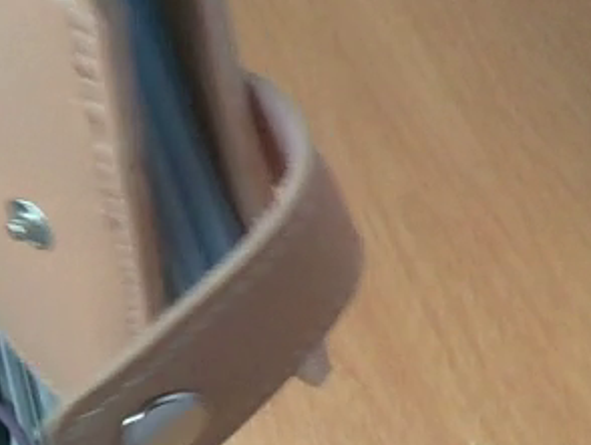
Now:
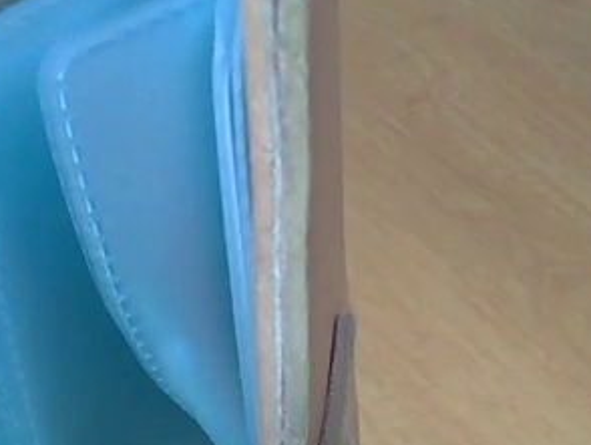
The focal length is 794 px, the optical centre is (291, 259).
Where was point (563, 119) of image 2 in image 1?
out of view
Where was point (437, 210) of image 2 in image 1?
out of view
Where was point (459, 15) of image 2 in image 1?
out of view
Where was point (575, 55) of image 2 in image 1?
out of view
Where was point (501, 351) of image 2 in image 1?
out of view
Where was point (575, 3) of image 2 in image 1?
out of view
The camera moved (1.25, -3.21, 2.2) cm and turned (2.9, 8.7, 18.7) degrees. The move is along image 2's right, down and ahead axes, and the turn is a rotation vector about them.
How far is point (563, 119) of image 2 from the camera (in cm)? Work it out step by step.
Same point in image 1: out of view, so can't triangulate
Depth: about 42.1 cm
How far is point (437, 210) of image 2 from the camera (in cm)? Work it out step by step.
Same point in image 1: out of view, so can't triangulate
Depth: about 42.6 cm
